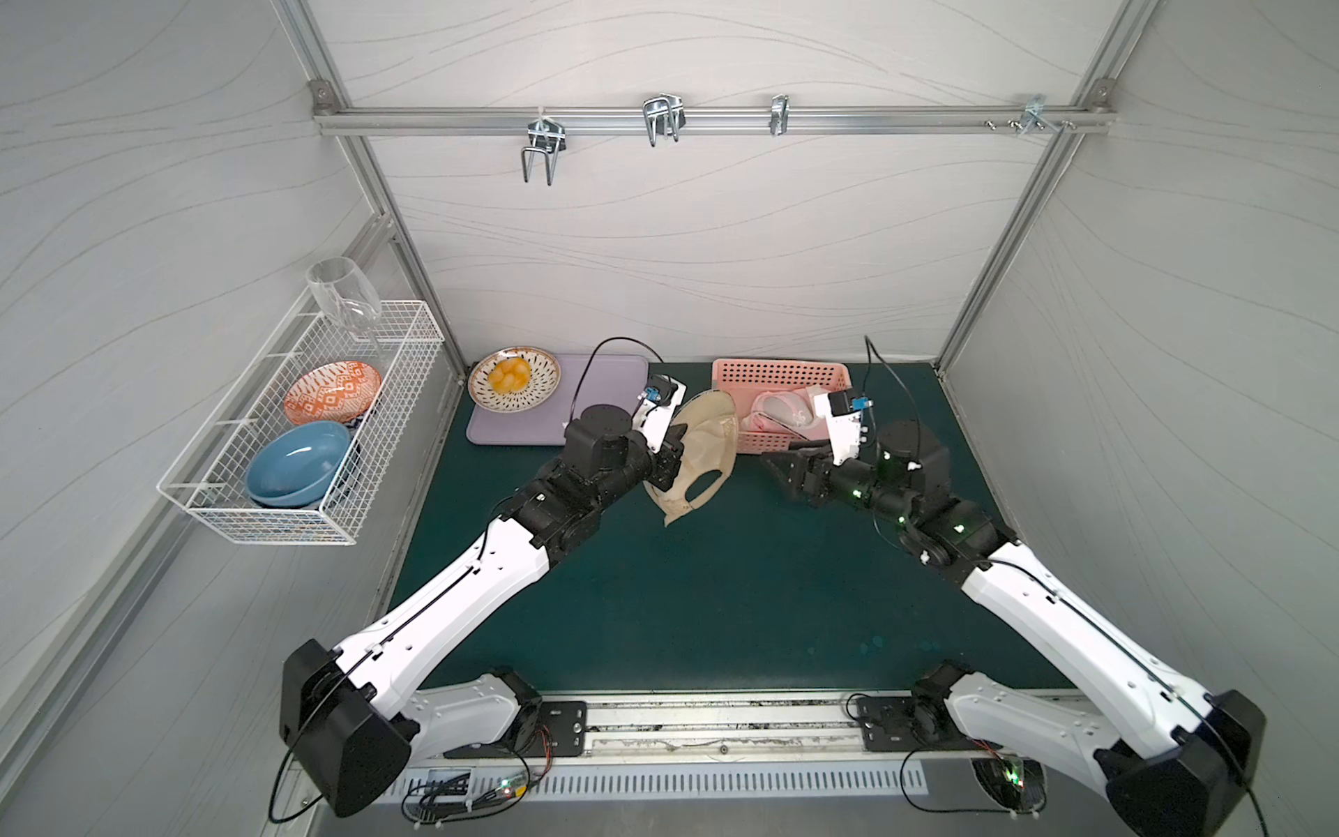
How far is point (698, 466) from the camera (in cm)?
93.3
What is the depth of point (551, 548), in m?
0.503
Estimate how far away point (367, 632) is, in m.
0.428
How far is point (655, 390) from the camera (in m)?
0.606
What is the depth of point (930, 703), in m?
0.664
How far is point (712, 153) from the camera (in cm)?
89.1
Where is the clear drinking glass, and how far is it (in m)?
(353, 304), 0.698 m
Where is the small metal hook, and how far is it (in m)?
(777, 124), 0.794 m
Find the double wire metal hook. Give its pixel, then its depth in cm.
(547, 135), 79.4 cm
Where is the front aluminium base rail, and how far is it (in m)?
(794, 731), 0.762 m
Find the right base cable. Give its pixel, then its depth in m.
(902, 766), 0.689 m
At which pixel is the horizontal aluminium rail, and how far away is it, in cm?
(510, 121), 79.4 cm
